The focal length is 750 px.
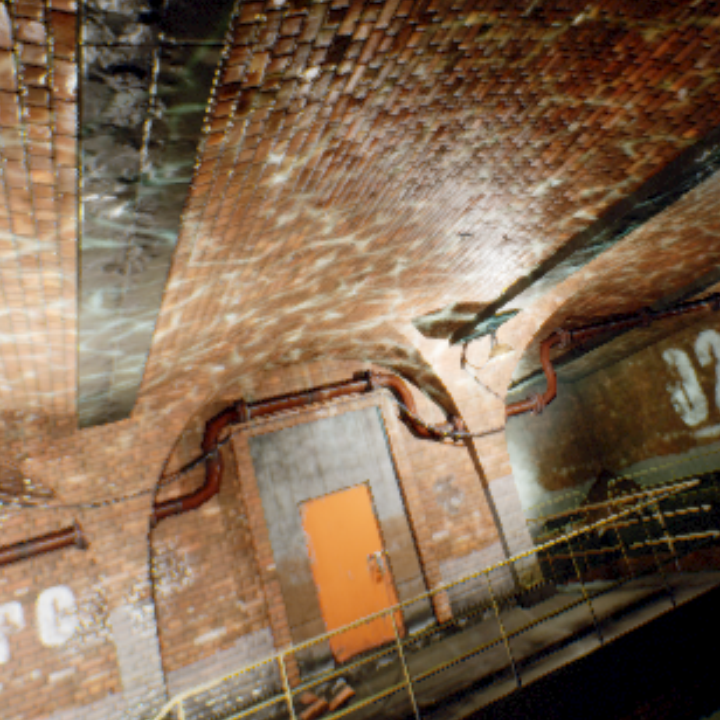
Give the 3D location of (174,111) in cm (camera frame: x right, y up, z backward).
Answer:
(-88, 121, -363)

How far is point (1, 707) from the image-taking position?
9802mm

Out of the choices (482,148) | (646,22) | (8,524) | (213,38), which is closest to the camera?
(213,38)

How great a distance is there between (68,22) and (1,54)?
40cm

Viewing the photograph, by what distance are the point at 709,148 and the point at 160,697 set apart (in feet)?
28.8

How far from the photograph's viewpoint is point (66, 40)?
321 centimetres

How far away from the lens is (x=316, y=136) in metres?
4.88

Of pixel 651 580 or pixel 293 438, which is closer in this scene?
pixel 293 438

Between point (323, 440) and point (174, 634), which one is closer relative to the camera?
point (174, 634)

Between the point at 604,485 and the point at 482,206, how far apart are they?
1870cm

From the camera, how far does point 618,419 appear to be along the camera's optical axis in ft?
76.0

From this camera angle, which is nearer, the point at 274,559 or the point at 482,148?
the point at 482,148

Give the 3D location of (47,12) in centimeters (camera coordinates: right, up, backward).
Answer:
(-124, 141, -305)

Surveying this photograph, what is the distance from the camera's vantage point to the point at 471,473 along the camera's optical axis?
479 inches

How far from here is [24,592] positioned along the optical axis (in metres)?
10.1

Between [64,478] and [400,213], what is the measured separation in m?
5.54

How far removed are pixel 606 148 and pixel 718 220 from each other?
518cm

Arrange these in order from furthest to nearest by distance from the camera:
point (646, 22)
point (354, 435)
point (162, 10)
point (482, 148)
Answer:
1. point (354, 435)
2. point (482, 148)
3. point (646, 22)
4. point (162, 10)

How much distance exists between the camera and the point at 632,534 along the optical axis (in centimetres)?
2016

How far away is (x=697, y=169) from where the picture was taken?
21.2ft

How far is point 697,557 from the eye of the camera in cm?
1810

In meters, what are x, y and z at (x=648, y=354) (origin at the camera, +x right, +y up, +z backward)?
(8.52, 0.19, -21.21)

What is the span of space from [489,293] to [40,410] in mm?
5396
